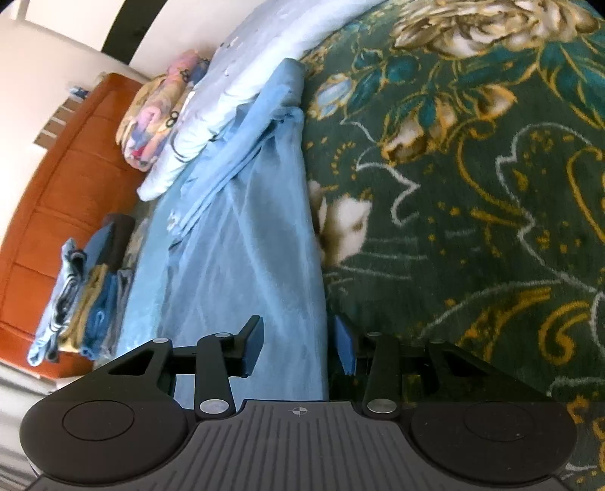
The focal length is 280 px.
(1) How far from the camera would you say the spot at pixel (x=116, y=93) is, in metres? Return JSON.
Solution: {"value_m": 1.245}
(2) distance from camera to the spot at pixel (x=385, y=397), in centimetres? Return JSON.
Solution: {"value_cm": 5.9}
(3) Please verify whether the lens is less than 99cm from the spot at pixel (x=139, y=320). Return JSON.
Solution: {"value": true}
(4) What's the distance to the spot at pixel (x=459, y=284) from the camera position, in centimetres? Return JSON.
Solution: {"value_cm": 11.6}
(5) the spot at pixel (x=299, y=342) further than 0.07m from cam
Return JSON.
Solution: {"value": true}
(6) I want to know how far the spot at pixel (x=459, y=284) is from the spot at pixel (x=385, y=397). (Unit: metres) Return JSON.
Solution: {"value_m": 0.081}
